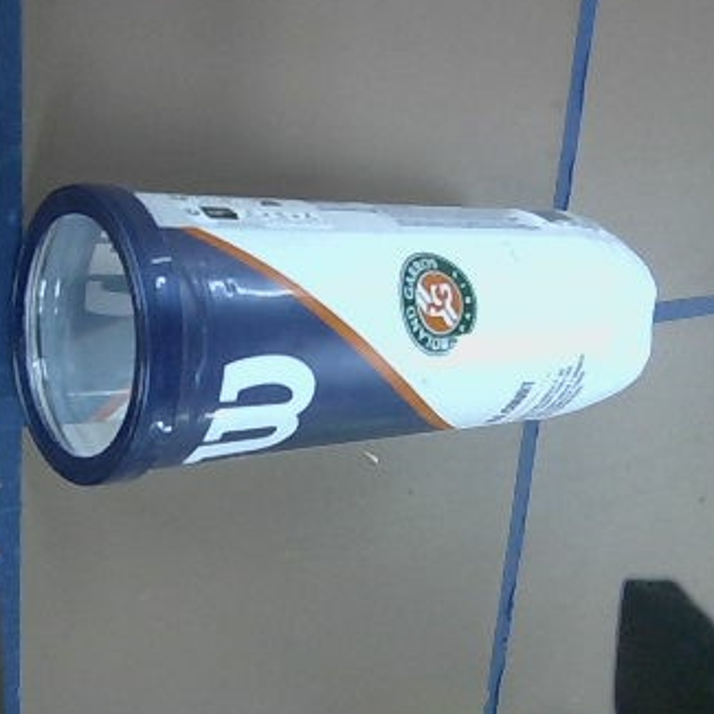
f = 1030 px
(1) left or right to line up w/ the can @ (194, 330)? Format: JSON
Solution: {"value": "left"}
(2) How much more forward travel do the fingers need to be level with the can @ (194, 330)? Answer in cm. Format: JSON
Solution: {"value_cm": 8.9}
